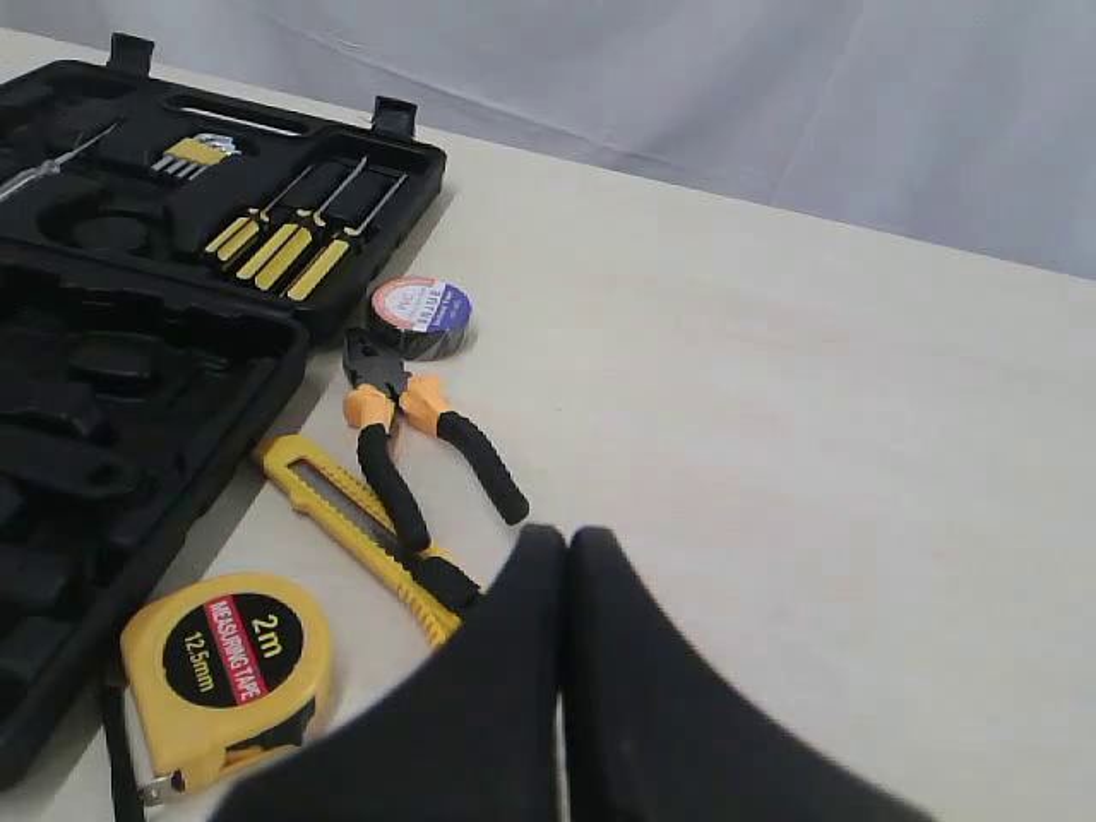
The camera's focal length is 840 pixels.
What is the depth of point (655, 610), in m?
0.092
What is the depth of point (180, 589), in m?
0.298
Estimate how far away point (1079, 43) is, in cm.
76.2
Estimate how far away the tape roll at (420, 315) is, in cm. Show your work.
True size ≈ 5.1 cm
Edges: (367, 318), (470, 318)
Apparent size = 470 - 367 = 103 px
Depth = focal length * true size / apparent size = 840 * 5.1 / 103 = 41.6 cm
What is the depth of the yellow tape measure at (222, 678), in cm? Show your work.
True size ≈ 6.0 cm
Edges: (191, 587), (252, 763)
Apparent size = sqrt((252 - 191)^2 + (763 - 587)^2) = 186 px
Depth = focal length * true size / apparent size = 840 * 6.0 / 186 = 27.1 cm
